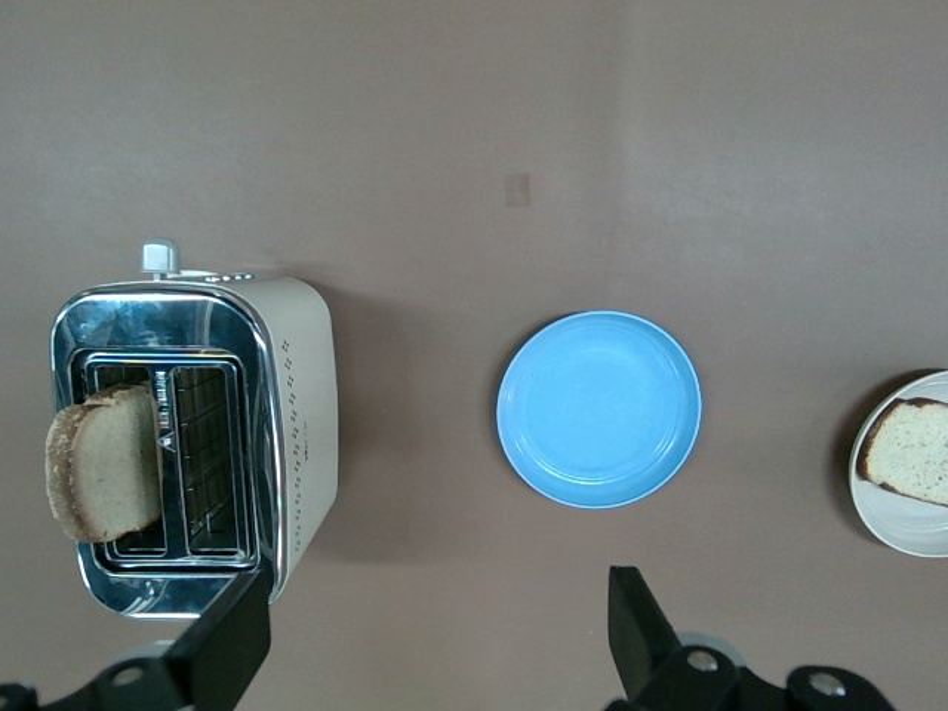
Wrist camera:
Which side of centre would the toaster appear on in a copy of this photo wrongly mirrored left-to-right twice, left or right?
left
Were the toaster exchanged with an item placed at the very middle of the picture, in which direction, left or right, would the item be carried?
left
